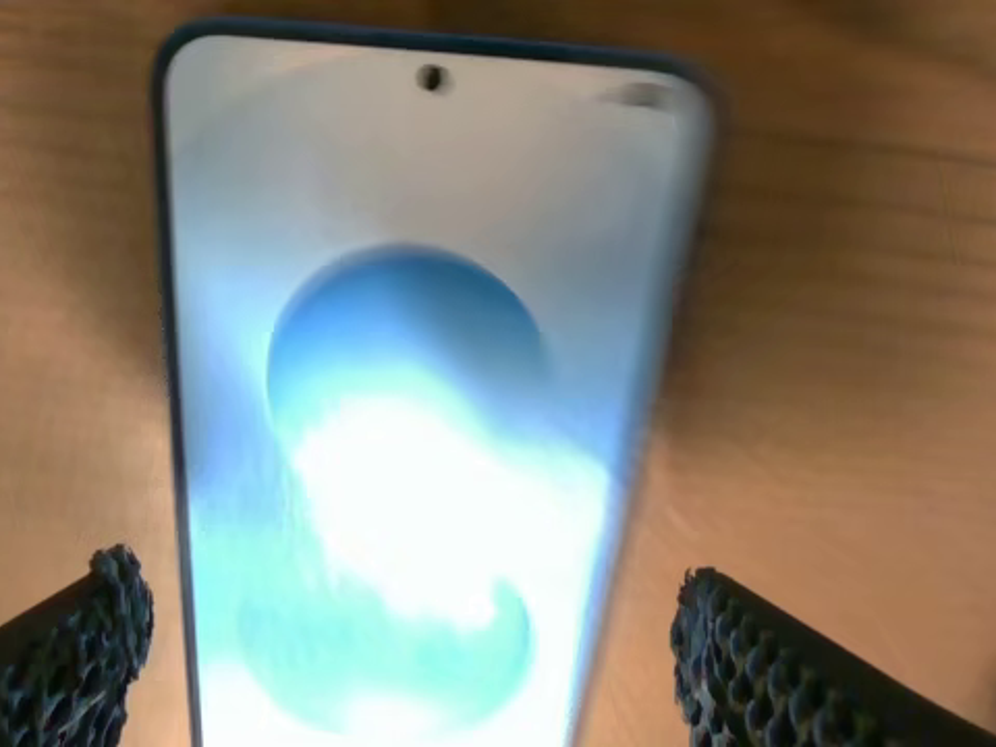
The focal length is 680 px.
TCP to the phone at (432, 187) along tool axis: 3.2 cm
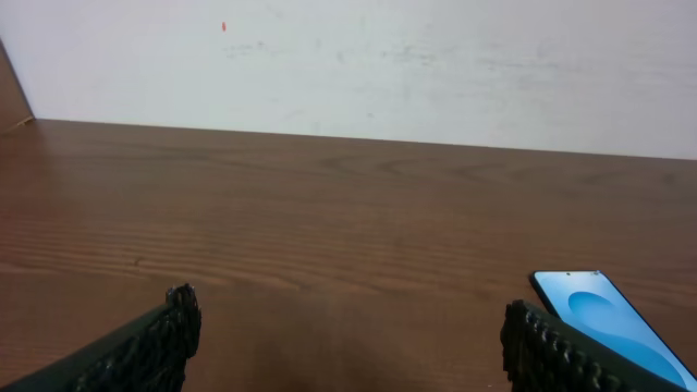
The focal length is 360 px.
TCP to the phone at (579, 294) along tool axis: 18.0 cm
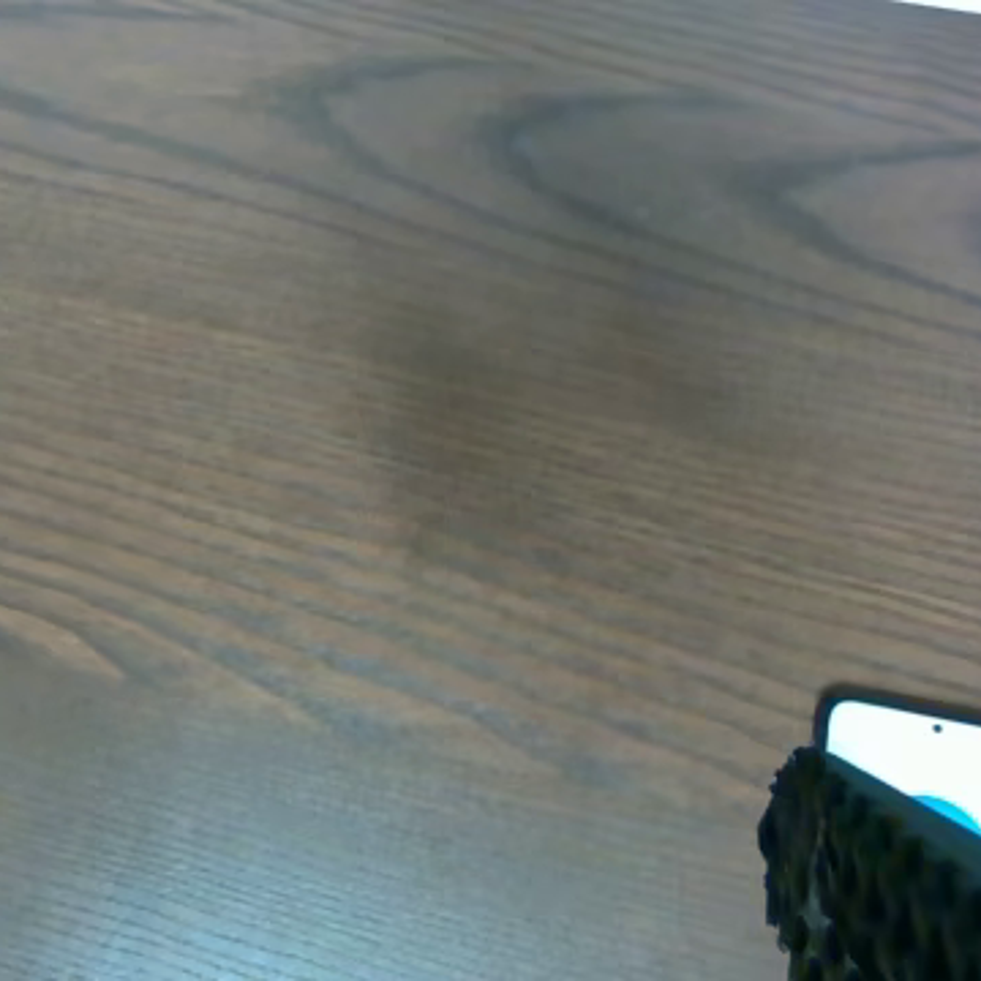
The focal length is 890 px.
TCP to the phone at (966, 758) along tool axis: 15.6 cm
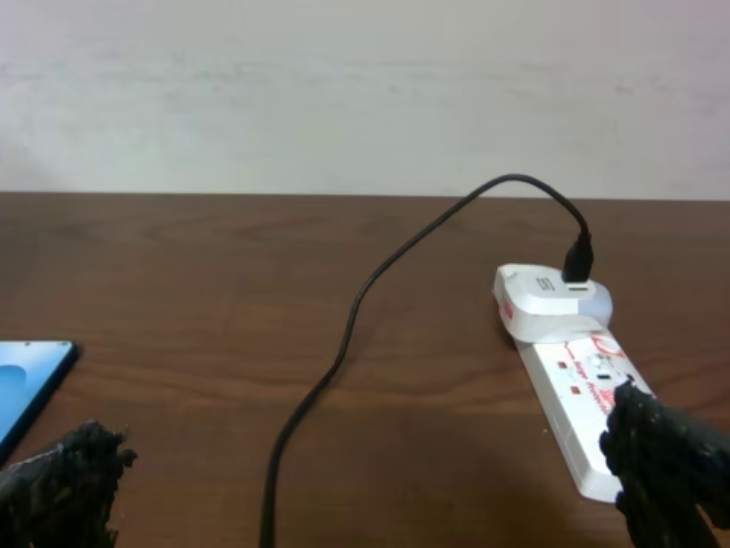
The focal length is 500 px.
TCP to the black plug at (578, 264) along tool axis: 23.6 cm
